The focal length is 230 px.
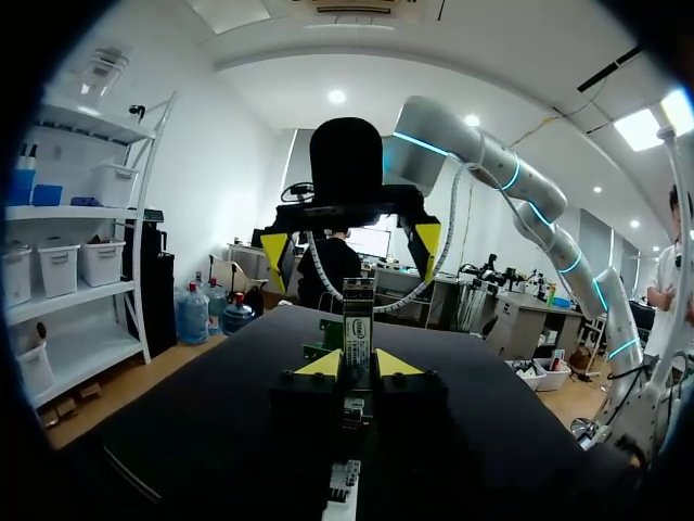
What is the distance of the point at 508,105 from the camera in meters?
1.383

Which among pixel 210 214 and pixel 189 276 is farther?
pixel 210 214

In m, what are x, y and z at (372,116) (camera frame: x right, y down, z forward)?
(0.181, -1.846, 2.399)

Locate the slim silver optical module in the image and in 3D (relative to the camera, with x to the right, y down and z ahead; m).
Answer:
(358, 327), at (0.000, 0.031, 0.113)

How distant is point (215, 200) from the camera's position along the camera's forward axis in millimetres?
2108

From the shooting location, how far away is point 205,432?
0.171 m

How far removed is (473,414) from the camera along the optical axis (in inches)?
11.51

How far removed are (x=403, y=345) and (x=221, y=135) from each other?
262.2 cm

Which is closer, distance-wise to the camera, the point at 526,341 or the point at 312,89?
the point at 526,341

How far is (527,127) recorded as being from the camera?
1558 mm

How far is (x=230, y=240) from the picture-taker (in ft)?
8.365

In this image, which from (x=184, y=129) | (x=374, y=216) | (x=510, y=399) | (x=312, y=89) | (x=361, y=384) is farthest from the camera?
(x=312, y=89)

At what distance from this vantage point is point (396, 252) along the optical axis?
306.2cm

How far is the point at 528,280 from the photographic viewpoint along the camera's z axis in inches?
92.95

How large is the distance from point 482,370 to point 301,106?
304.9cm

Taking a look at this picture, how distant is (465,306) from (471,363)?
7.217ft

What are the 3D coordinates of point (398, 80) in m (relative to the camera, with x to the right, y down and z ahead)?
(0.375, -1.704, 1.575)

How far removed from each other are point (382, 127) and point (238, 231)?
2.370 meters
